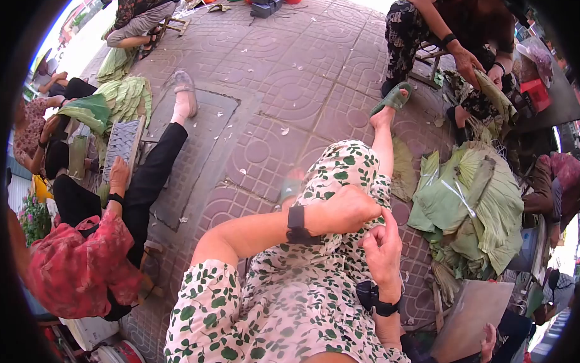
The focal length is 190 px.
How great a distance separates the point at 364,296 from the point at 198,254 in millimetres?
321

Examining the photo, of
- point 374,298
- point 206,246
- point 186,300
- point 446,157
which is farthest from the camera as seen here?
point 446,157

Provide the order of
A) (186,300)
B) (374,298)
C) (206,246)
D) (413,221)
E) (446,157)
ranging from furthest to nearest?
(446,157) → (413,221) → (374,298) → (206,246) → (186,300)

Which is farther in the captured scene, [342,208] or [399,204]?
[399,204]

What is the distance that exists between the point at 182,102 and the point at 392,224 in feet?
2.86

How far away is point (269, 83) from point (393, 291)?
2.976 ft

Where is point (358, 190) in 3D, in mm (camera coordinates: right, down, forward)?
(120, 16, 327)

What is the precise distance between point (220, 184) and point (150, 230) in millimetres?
431

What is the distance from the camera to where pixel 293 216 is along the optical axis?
315 mm

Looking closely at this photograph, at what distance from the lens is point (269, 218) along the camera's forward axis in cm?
31.3

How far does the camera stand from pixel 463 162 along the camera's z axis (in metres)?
0.59

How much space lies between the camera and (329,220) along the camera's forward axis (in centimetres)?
30.3

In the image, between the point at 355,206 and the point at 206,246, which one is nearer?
the point at 206,246

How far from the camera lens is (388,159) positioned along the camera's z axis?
2.007ft

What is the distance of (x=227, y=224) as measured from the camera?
301 millimetres

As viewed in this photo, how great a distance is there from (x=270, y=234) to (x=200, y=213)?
518mm

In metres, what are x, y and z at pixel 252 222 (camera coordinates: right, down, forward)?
(-0.061, 0.066, 0.306)

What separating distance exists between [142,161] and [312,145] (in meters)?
0.85

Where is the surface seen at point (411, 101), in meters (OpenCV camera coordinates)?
(0.656, -0.446, 0.842)

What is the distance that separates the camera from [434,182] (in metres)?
0.67

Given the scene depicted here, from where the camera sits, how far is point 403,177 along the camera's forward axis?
2.389ft

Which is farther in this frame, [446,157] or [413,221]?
[446,157]

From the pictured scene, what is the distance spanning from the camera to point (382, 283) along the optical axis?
260 mm
